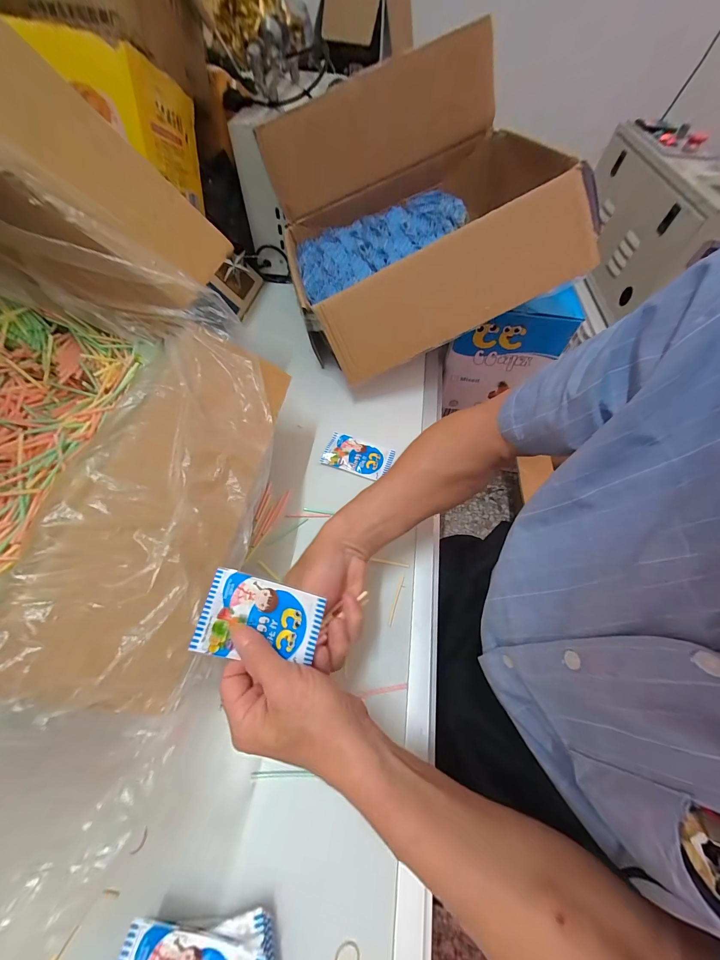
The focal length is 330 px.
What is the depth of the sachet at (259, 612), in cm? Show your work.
Edges: (202, 609), (317, 641)
True size ≈ 10.0 cm
Apparent size = √((317 - 202)² + (641 - 609)²) = 119 px
Depth = focal length · true size / apparent size = 330 · 10.0 / 119 = 27.7 cm
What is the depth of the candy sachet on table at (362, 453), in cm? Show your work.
Edges: (326, 446), (390, 467)
True size ≈ 10.6 cm
Apparent size = √((390 - 326)² + (467 - 446)²) = 67 px
Depth = focal length · true size / apparent size = 330 · 10.6 / 67 = 52.2 cm
